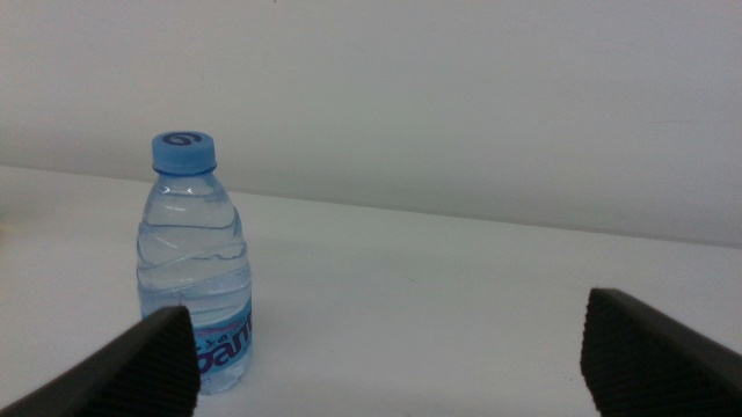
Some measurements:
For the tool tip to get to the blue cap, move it 0.102 m to the left, 0.005 m up and 0.160 m forward.
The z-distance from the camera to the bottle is 0.288 m.
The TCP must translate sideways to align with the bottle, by 0.104 m to the left.
